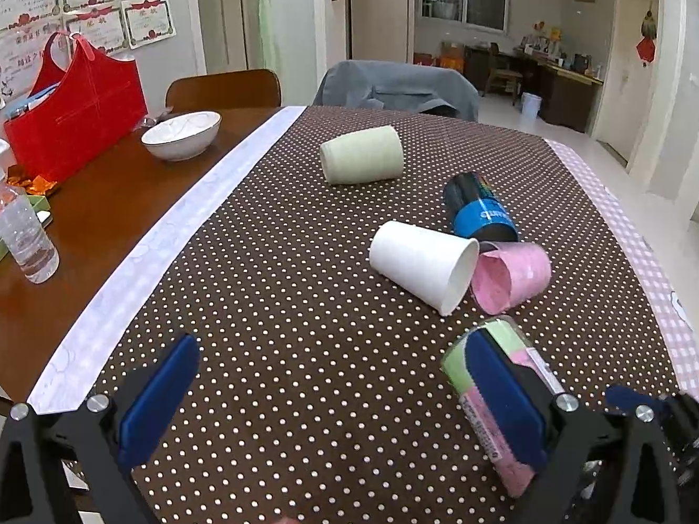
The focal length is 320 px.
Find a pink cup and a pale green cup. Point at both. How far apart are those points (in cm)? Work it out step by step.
Pink cup: at (517, 274), depth ≈ 24.6 cm
Pale green cup: at (362, 161), depth ≈ 42.6 cm
Difference across the image ≈ 18.1 cm
Depth difference = 42.6 − 24.6 = 18.0 cm
Straight-line distance = √(difference across the image² + depth difference²) = √(18.1² + 18.0²) = 25.5 cm
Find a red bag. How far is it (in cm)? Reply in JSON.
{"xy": [76, 112], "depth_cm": 55.4}
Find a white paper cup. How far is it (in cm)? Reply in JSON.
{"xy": [423, 264], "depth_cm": 26.1}
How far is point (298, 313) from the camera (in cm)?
29.1
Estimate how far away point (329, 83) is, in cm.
93.5
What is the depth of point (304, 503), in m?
0.161
